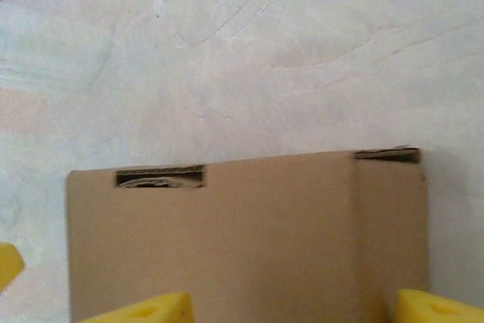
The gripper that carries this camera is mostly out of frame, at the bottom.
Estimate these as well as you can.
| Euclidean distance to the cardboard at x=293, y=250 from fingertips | 15 millimeters |
